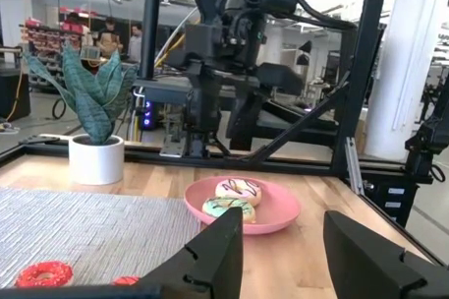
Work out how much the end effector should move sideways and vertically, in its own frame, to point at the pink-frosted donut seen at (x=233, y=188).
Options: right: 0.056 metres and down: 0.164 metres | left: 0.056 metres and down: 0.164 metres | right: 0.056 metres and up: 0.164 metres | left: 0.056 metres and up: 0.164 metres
left: 0.056 metres and down: 0.164 metres
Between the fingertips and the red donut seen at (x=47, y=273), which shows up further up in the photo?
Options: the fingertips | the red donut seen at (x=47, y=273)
the fingertips
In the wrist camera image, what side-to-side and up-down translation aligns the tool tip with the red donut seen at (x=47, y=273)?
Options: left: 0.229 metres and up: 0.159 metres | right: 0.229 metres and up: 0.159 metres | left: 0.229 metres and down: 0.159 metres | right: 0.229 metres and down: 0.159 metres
left: 0.229 metres and down: 0.159 metres
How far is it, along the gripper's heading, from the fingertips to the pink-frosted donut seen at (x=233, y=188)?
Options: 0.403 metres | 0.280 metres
0.403 metres
